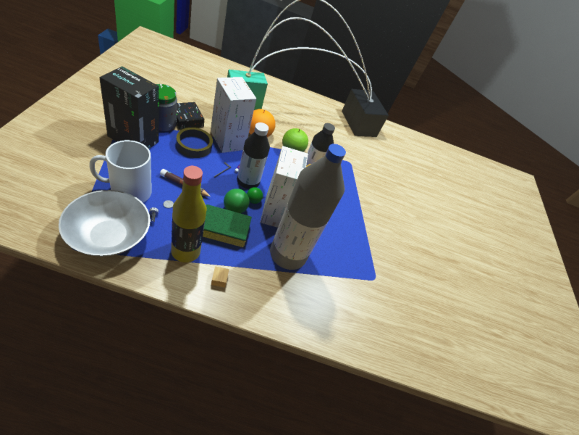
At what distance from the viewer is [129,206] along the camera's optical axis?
0.774 m

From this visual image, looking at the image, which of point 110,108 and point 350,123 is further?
point 350,123

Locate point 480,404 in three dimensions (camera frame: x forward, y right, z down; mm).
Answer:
(733, 381, 371)

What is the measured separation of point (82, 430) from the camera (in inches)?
45.02

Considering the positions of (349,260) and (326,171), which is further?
(349,260)

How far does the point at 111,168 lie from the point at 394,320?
26.32 inches

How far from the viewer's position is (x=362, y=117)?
1.150 metres

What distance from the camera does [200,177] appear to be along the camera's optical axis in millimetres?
600

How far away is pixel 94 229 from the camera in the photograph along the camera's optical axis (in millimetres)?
745

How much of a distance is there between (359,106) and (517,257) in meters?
0.640

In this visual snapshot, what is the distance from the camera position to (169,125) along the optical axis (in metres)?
0.968

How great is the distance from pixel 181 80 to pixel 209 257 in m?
0.651

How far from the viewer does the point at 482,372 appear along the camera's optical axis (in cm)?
77.9

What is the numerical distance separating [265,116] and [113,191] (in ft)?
1.475

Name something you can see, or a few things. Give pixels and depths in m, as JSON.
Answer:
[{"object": "bowl", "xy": [104, 222], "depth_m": 0.760}, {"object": "mug", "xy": [127, 177], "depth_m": 0.742}, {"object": "sponge", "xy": [226, 225], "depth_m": 0.803}, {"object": "box", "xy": [130, 107], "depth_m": 0.813}]

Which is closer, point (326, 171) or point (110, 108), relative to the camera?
point (326, 171)

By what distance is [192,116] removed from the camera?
3.307 feet

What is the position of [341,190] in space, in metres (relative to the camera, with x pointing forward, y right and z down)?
(0.653, 0.093, -0.048)
